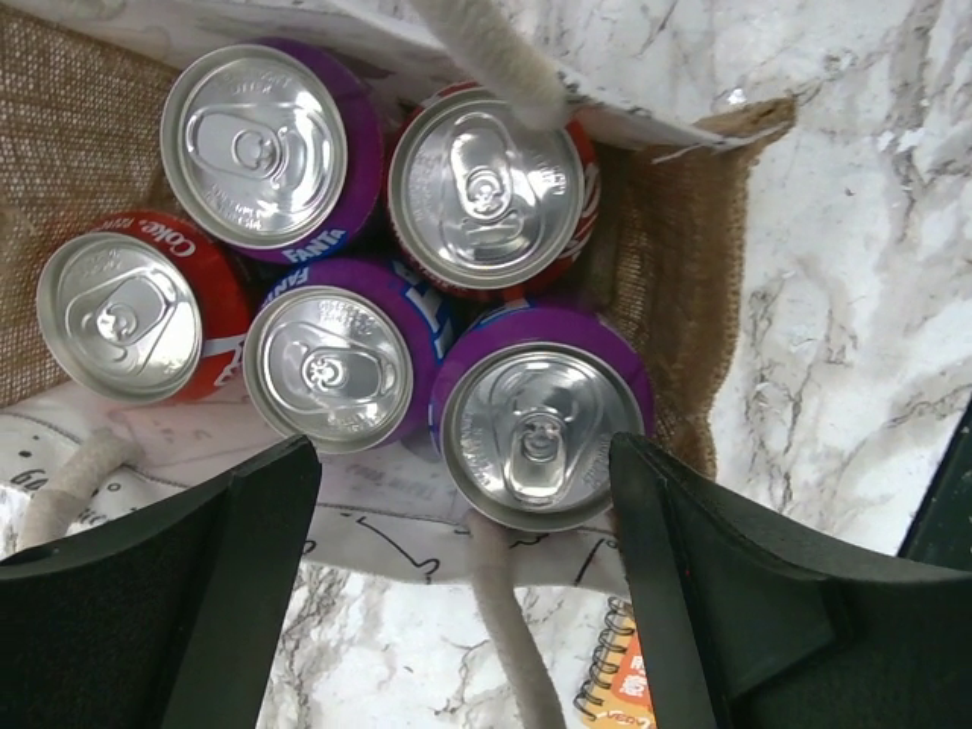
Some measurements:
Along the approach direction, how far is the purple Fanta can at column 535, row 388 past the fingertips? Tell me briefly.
Something like 1.7 centimeters.

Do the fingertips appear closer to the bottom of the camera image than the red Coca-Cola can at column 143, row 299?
Yes.

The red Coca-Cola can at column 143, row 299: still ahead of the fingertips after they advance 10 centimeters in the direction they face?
no

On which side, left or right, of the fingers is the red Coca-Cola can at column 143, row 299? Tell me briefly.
left

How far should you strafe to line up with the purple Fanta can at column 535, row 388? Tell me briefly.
Close to 1.9 centimeters right.

